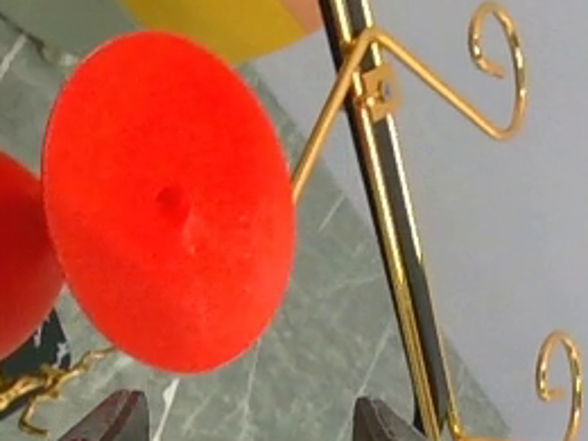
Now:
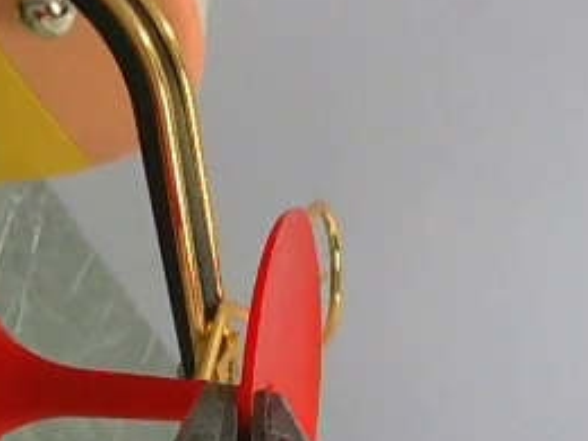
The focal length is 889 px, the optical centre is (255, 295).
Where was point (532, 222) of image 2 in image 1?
out of view
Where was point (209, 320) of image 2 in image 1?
[355, 36]
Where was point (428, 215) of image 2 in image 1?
out of view
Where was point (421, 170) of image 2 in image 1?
out of view
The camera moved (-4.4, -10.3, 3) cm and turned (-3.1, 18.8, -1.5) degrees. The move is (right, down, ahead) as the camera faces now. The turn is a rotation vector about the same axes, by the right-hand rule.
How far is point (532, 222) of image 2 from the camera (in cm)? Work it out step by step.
Same point in image 1: out of view, so can't triangulate
Depth ≈ 67.5 cm
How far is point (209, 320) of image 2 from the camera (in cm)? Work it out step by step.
Same point in image 1: (355, 36)
Lens distortion: small
With the camera's turn undone = (355, 36) rotated by (3.1, -18.8, 1.5) degrees = (67, -23)
Parallax in y = -23 - 320 = -343 px
Pixels from centre = -23 - 295 = -318 px
Depth = (focal length * move down - pixels from centre * move ahead) / parallax = (889 * (-10.3) - (-318) * 3) / (-343) = (-9156.7 - (-954)) / (-343) = -8202.7 / (-343) = 23.9 cm
